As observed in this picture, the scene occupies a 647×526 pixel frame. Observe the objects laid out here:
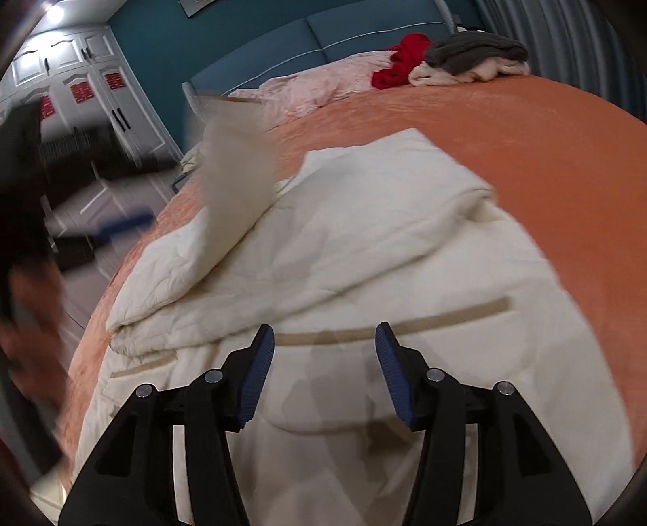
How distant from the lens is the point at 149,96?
4.347ft

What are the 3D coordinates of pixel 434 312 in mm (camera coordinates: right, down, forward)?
(62, 27, 127)

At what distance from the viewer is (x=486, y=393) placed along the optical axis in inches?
2.56

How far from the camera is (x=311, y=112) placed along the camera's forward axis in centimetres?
95.4

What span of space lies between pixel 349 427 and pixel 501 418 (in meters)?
0.071

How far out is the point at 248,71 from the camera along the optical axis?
119.5 centimetres

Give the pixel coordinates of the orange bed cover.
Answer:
(546, 162)

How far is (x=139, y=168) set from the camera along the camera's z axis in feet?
0.342

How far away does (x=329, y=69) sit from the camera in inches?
37.79

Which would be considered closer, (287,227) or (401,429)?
(401,429)

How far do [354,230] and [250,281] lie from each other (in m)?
0.104

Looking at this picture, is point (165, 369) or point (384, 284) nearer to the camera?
point (384, 284)

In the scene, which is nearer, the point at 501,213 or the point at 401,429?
the point at 401,429

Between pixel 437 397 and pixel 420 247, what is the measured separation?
11.7 centimetres

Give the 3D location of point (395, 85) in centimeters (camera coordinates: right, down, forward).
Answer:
(31.3, -76.8, 84.3)

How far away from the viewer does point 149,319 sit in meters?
0.237

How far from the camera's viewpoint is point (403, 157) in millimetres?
238

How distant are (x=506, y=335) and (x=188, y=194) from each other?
0.935m
